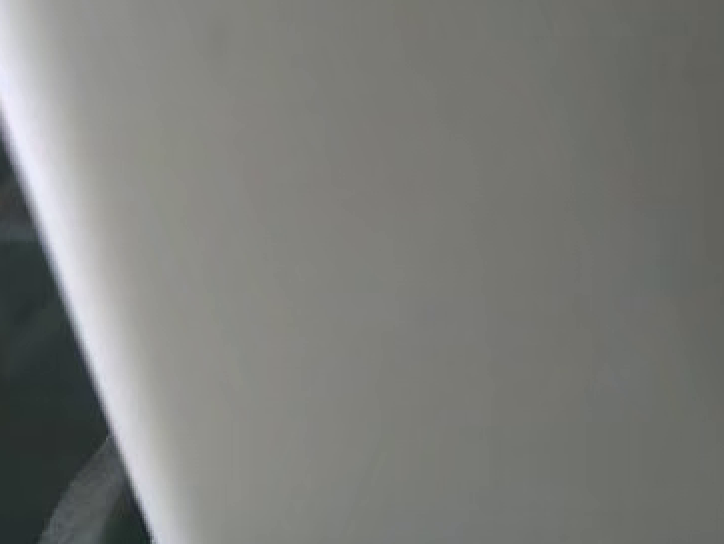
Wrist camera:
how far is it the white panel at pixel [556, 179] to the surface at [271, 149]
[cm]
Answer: 1.7 cm
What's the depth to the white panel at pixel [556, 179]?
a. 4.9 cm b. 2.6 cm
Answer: a
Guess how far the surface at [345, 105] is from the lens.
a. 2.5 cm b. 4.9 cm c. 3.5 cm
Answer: b
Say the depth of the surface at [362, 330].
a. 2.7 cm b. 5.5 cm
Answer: b
